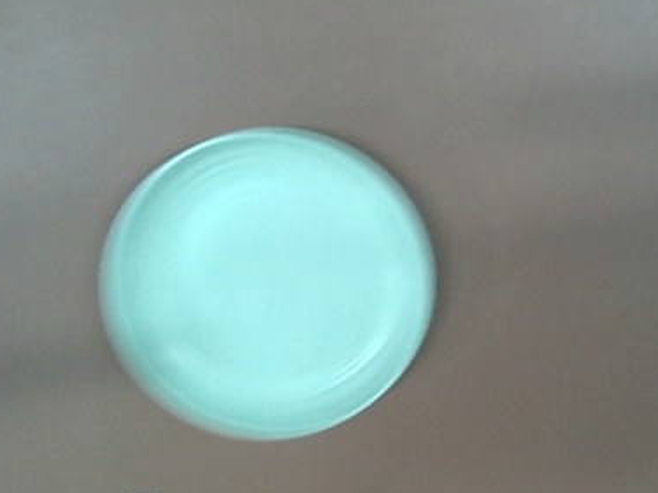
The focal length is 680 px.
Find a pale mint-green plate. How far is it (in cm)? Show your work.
Location: (271, 276)
Edges: (100, 283), (434, 283)
Size in the image = 434 - 100 = 334 px
True size: about 20.5 cm
Distance = focal length * true size / size in the image = 680 * 20.5 / 334 = 41.7 cm
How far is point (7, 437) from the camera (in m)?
0.458
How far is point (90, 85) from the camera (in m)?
0.406
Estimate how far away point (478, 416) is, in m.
0.489
